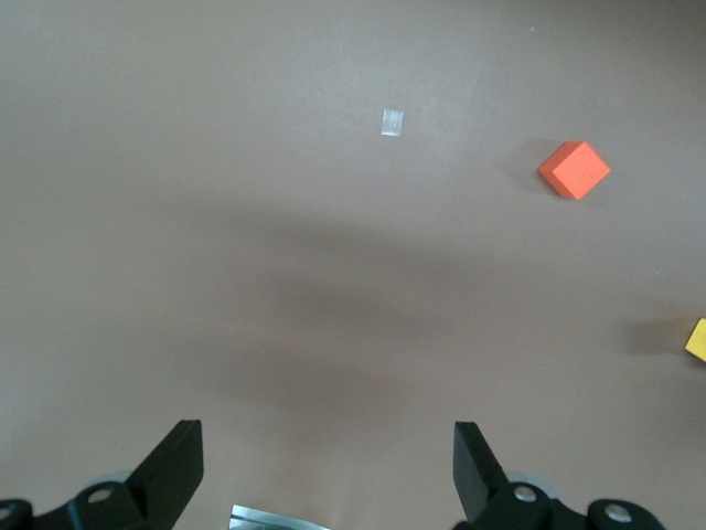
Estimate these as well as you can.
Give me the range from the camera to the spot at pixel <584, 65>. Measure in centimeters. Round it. 51 centimeters
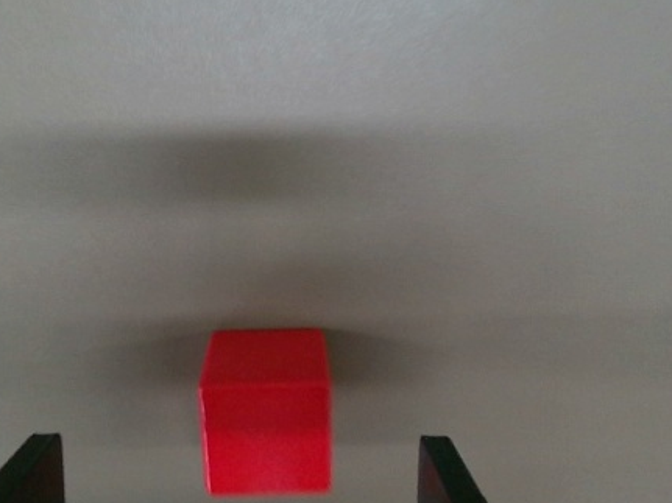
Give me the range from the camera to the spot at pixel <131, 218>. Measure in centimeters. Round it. 25 centimeters
